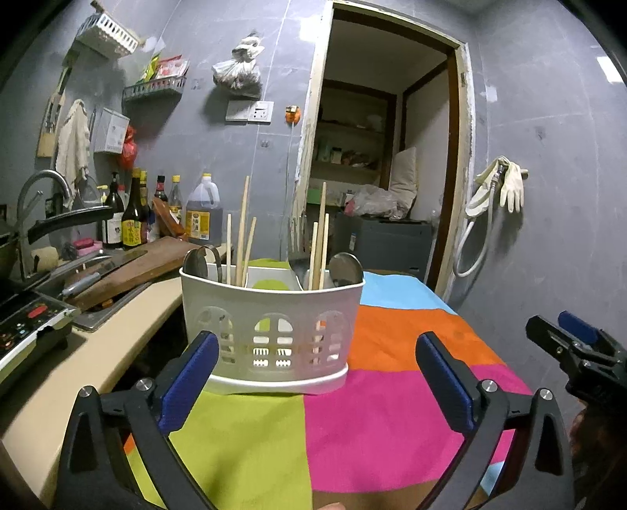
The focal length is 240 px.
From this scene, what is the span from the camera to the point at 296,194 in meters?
0.848

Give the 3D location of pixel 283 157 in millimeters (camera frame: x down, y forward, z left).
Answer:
(-387, 800, 111)

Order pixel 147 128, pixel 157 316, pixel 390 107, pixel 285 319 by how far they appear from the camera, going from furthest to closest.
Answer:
pixel 390 107 → pixel 147 128 → pixel 157 316 → pixel 285 319

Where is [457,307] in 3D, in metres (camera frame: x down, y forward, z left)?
(0.211, 1.033, -0.710)

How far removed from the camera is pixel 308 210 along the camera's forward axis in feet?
6.866

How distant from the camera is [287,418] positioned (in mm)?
200

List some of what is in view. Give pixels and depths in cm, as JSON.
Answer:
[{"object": "striped tablecloth", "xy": [392, 412], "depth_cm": 22.0}, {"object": "fork", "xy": [297, 247], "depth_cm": 26.8}]

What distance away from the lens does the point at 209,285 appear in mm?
192

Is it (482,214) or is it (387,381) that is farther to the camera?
(482,214)

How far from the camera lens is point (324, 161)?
203.1 centimetres

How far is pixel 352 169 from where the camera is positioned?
2.087 metres

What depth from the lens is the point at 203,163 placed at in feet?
2.511

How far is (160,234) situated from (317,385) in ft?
2.365

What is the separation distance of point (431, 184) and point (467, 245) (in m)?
0.638

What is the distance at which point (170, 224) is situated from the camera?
0.648 meters

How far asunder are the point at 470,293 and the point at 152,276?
1214 mm

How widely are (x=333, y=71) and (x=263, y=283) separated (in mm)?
2267

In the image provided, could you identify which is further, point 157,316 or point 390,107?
point 390,107
